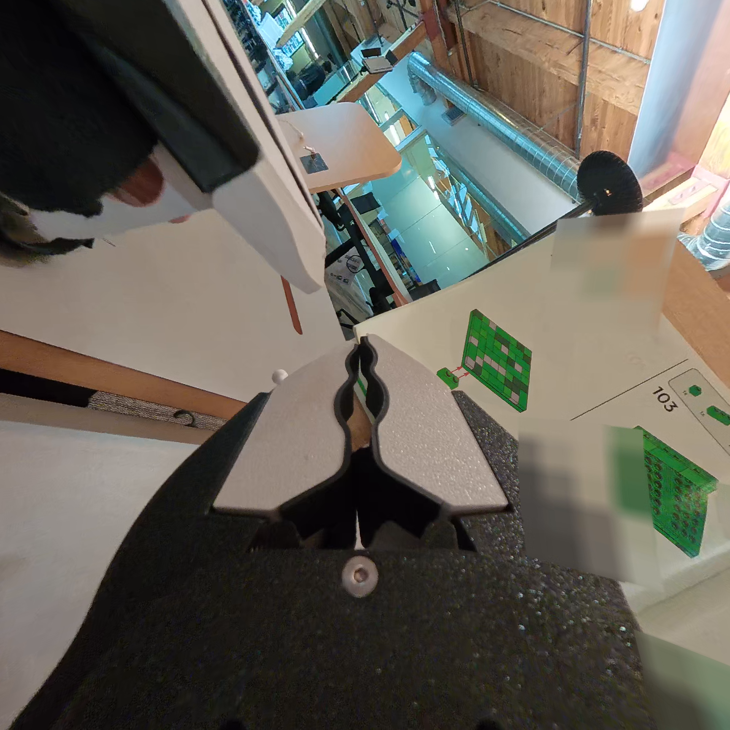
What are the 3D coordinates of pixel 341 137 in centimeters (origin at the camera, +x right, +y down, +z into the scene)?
(-4.8, -46.8, 63.0)

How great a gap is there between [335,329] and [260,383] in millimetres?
316

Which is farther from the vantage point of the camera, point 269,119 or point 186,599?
point 269,119

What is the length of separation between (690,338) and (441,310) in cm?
13.2

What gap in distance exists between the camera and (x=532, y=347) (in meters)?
0.175

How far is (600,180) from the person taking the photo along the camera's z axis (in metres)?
1.490

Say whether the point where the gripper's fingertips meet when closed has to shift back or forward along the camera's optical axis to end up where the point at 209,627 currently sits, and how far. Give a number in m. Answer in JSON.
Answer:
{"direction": "back", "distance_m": 0.100}

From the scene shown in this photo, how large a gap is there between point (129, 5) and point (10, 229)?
0.215 meters

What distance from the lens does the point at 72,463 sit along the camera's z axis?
19.2 cm

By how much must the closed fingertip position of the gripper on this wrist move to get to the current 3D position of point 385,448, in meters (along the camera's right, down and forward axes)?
(0.007, 0.031, -0.067)

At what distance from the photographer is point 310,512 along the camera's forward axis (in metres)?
0.068

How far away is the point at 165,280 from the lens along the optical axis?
10.84 inches

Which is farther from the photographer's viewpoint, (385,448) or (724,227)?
(724,227)

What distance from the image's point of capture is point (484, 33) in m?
3.862

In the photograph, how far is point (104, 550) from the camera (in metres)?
0.184

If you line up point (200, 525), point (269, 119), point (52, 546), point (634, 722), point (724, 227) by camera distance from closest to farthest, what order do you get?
1. point (634, 722)
2. point (200, 525)
3. point (269, 119)
4. point (52, 546)
5. point (724, 227)

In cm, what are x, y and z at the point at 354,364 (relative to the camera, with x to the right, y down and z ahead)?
(-0.4, 0.0, 11.7)

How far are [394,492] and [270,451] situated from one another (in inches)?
1.25

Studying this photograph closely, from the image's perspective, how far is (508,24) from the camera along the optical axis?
144.52 inches

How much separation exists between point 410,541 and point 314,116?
0.859 meters

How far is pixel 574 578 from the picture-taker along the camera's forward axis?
5.3cm

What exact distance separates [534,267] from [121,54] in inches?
7.80

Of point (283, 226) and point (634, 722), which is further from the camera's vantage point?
point (283, 226)

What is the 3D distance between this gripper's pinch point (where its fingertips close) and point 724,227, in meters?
2.960

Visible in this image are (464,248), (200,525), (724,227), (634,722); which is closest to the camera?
(634,722)

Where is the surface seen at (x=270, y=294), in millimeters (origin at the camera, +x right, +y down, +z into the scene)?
(-137, -103, 445)

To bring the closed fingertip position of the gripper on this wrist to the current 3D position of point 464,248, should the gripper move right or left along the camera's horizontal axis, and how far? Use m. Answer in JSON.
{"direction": "right", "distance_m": 1.477}
